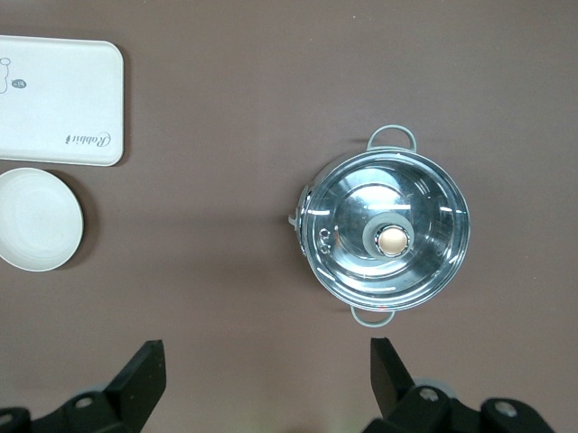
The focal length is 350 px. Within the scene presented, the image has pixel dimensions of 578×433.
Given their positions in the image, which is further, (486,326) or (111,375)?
(111,375)

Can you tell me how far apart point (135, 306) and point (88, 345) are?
0.462ft

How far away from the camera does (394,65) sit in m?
0.602

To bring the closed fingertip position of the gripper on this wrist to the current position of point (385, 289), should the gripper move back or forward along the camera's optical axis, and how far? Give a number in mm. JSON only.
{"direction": "forward", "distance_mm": 396}

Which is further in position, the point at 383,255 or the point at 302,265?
the point at 302,265

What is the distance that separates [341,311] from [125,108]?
0.555 meters

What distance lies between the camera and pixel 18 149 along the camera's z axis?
0.659 meters

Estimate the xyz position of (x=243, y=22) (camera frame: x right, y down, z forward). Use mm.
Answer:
(-83, -342, 606)

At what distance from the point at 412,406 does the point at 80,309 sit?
2.533 ft

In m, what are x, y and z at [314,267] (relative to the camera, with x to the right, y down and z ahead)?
(0.035, 0.074, 0.521)

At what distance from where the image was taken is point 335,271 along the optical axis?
1.801 ft

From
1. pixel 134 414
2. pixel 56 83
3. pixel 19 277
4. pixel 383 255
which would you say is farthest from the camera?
pixel 19 277

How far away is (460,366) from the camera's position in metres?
0.672

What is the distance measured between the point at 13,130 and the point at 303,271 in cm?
60.9

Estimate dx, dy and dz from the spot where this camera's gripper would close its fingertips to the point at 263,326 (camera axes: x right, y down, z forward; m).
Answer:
(-0.044, 0.153, 0.521)

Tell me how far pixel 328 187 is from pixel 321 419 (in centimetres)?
49.0

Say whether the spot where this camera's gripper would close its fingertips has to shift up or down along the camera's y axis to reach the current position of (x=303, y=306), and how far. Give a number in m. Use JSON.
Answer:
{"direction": "down", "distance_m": 0.111}

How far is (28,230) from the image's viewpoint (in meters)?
0.680

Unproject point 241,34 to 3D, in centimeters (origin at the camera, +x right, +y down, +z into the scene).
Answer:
(-8.7, -32.2, 60.9)

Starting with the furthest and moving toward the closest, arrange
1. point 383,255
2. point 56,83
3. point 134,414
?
point 56,83 → point 383,255 → point 134,414

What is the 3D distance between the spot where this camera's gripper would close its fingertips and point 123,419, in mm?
68

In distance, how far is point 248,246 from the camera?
66.4cm

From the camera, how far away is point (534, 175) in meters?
0.613

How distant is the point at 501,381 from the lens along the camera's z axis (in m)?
0.671

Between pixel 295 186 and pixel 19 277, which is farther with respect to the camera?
pixel 19 277

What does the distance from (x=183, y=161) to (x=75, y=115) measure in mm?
219

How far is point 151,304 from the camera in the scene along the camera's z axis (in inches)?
27.26
